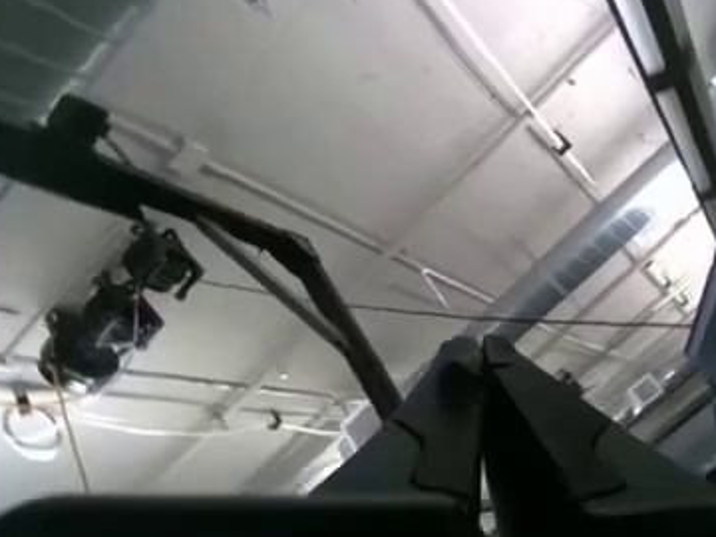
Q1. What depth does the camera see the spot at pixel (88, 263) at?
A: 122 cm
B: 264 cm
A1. B

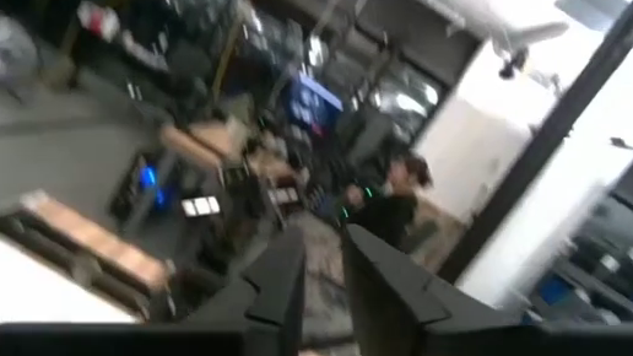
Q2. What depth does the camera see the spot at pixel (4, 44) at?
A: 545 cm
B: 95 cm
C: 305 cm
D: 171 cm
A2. C

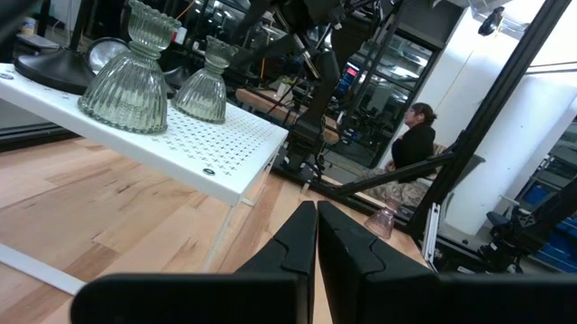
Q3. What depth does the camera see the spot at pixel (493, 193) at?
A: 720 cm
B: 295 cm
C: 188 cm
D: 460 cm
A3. B

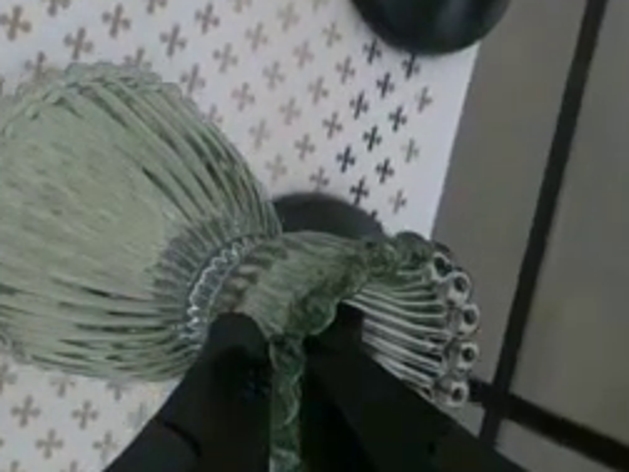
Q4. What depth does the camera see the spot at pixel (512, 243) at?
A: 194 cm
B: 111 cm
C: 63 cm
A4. A

